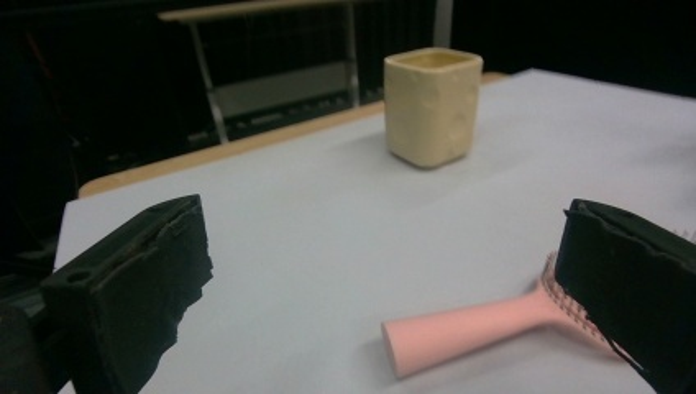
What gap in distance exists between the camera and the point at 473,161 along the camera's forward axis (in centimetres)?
41.5

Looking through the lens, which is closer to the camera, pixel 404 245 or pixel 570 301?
pixel 570 301

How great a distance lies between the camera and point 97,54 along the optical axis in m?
1.434

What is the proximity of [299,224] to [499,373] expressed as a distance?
204mm

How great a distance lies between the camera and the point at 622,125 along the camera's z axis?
1.531 ft

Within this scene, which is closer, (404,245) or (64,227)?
(404,245)

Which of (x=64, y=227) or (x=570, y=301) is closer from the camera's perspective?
(x=570, y=301)

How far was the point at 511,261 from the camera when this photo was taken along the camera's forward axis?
278 millimetres

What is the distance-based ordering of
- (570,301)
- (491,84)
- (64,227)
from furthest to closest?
(491,84) → (64,227) → (570,301)

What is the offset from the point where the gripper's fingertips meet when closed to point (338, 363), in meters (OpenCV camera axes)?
(-0.015, 0.099, 0.105)

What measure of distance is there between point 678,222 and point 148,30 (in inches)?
69.90

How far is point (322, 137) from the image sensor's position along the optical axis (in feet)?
1.671

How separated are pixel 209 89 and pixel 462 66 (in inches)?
61.77

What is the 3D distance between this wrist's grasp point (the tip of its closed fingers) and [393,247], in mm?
197

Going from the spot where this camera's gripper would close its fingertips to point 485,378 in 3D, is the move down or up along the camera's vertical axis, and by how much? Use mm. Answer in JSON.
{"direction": "down", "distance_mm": 102}

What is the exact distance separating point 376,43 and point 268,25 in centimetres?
74.7

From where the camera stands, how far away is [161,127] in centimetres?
166.2

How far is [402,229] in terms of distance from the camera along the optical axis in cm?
32.1

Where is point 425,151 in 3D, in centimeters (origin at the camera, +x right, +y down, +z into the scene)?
(8.4, -5.0, 38.7)

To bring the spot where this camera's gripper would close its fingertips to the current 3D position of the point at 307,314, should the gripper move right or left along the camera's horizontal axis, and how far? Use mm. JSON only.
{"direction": "left", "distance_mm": 38}

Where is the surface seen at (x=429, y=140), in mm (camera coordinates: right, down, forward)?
(86, -61, 379)

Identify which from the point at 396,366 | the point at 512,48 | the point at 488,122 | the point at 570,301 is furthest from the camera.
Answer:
the point at 512,48

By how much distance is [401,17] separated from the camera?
2.228 metres

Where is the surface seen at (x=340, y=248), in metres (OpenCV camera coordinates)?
(-0.007, 0.044, 0.306)

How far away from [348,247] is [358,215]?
0.046 m

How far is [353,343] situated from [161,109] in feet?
5.637

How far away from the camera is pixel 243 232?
33.5 centimetres
